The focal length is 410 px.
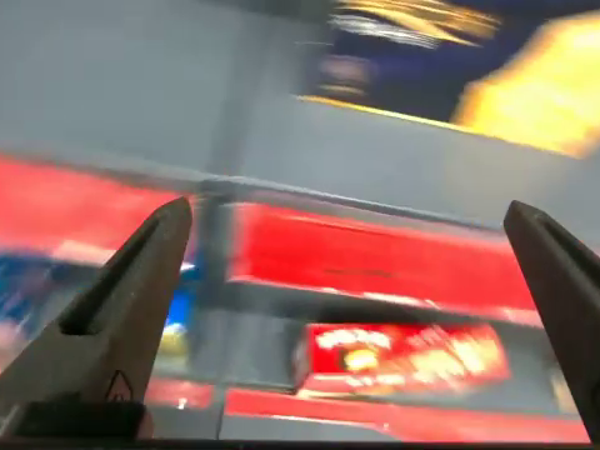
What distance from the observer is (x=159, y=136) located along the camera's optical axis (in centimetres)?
20.1

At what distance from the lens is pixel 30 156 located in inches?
7.37

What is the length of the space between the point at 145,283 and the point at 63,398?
2.9 cm

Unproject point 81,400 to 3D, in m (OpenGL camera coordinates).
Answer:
(-0.034, -0.028, -0.066)

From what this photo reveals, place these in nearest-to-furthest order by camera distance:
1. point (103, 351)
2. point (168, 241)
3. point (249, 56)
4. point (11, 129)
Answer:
point (103, 351)
point (168, 241)
point (11, 129)
point (249, 56)

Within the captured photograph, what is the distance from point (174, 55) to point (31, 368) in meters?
0.198

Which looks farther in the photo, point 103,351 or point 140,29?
point 140,29

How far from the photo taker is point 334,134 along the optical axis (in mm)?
223

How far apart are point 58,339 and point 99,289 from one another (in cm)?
1.3

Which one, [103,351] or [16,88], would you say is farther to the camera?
[16,88]

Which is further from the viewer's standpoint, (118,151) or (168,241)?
(118,151)

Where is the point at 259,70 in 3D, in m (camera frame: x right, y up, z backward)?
(-0.023, 0.088, -0.235)

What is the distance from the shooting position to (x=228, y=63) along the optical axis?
23.2 cm

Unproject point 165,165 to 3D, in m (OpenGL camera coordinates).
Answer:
(-0.062, 0.028, -0.194)

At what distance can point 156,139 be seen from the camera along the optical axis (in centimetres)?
20.0

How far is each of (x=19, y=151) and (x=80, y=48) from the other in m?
0.067

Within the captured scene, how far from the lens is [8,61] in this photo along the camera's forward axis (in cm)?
20.5

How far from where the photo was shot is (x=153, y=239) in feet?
0.332

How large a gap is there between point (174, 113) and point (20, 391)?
16.7cm

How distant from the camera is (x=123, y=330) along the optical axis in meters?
0.080

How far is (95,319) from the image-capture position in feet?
0.267

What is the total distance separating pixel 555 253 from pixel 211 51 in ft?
0.681

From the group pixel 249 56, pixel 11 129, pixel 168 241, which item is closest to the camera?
pixel 168 241
